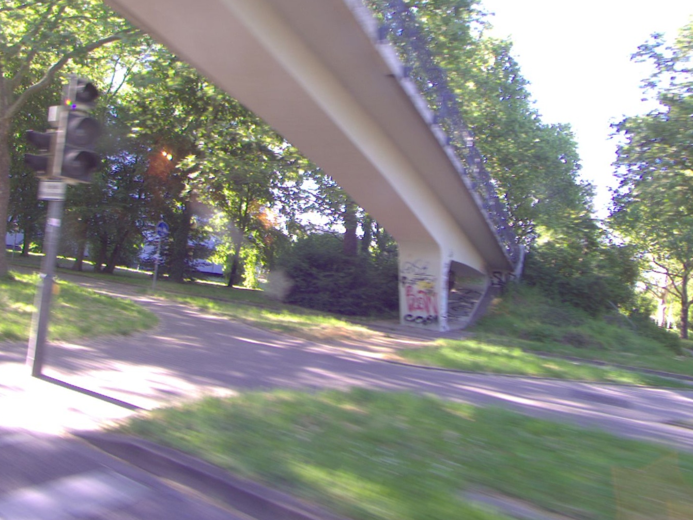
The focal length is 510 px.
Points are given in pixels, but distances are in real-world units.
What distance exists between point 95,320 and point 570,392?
972cm

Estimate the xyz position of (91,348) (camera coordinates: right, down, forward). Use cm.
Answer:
(-427, 142, 839)

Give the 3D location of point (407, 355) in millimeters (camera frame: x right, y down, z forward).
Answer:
(1346, 2007, 11096)

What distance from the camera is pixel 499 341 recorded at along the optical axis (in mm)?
17803

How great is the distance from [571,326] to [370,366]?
12.8 m

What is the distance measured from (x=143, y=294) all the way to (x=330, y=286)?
7.43m

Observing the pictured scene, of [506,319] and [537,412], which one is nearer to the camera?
[537,412]

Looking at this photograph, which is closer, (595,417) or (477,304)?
(595,417)

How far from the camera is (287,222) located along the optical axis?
34217 millimetres

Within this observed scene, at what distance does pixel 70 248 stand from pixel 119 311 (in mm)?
17836

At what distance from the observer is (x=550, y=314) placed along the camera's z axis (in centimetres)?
2308

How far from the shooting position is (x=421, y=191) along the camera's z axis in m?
15.0

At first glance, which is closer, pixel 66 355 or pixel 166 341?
pixel 66 355

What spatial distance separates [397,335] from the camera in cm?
1672

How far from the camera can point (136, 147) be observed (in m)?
29.3

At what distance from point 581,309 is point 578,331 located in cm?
593

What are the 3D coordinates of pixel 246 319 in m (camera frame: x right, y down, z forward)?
(-2.91, 1.67, 14.69)

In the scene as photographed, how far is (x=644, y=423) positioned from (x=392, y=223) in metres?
9.50

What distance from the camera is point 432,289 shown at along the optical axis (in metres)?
18.5

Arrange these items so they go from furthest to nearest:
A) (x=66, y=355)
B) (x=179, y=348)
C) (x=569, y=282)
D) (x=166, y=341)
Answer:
(x=569, y=282) > (x=166, y=341) > (x=179, y=348) > (x=66, y=355)

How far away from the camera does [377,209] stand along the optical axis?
15.0m

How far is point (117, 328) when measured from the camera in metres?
10.0

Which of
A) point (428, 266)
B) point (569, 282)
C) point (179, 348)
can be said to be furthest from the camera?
point (569, 282)
